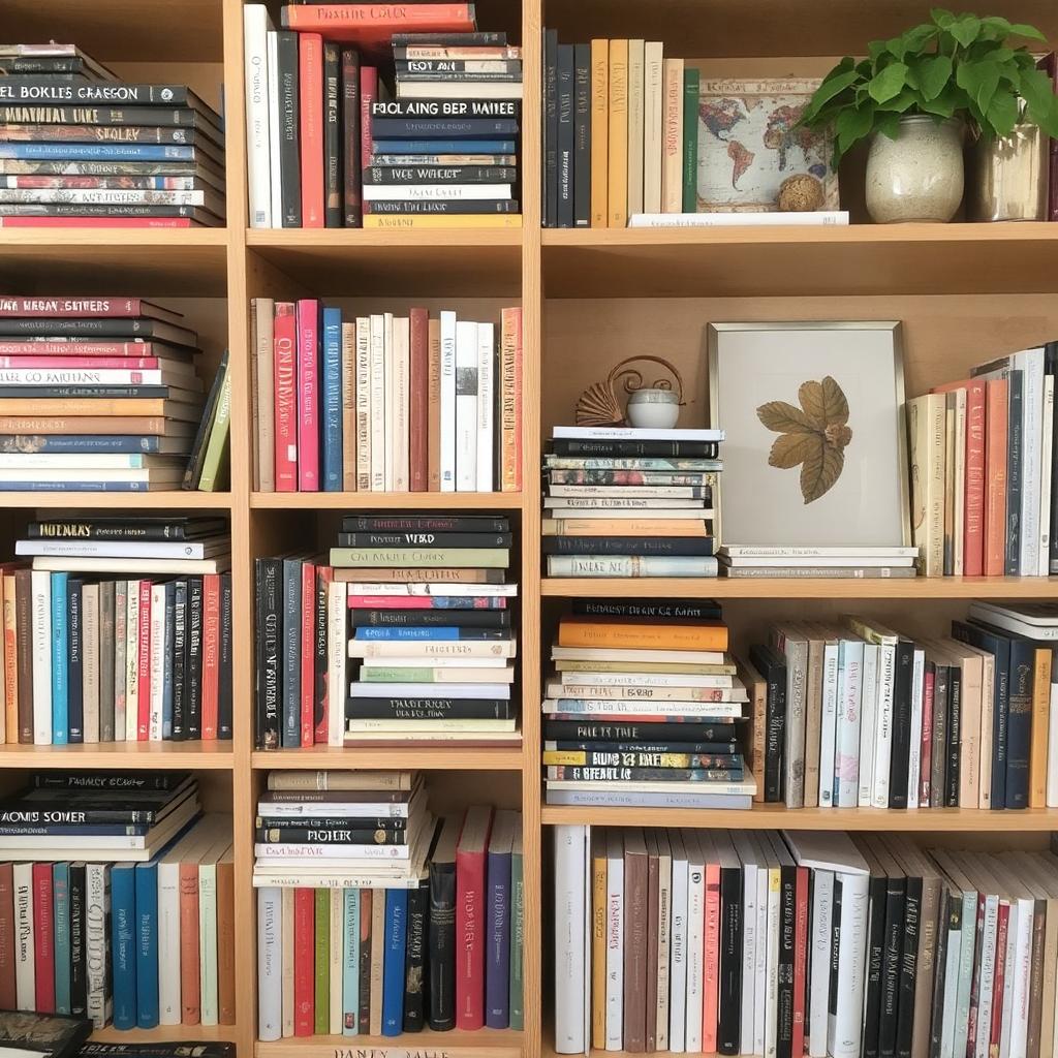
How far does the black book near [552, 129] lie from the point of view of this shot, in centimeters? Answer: 138.2
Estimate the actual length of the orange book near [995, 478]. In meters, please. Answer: 0.214
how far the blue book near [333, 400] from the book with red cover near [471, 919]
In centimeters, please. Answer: 59.6
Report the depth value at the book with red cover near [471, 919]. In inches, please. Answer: 57.0
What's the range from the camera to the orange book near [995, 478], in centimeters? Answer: 140.6
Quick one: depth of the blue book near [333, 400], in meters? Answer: 1.394
